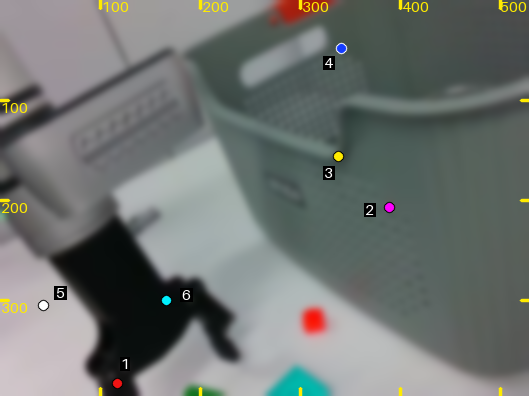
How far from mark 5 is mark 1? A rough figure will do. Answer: About 301 millimeters.
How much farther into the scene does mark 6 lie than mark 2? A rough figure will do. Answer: About 42 millimeters.
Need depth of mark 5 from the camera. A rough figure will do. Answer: About 547 millimeters.
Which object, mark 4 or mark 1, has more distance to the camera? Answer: Mark 4.
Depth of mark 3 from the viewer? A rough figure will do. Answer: About 275 millimeters.
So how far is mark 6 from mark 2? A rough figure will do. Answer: About 147 millimeters.
